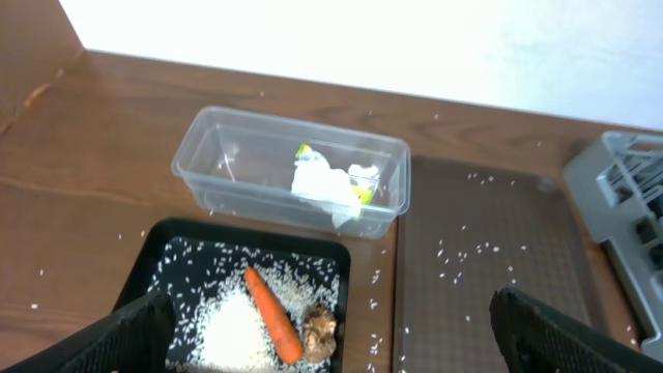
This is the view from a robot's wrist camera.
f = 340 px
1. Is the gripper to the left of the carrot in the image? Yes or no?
no
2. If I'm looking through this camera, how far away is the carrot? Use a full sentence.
The range from the camera to the carrot is 399 millimetres.
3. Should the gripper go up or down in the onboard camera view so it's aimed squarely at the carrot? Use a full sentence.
Per the wrist feed, pointing the jaws at the carrot needs a move down.
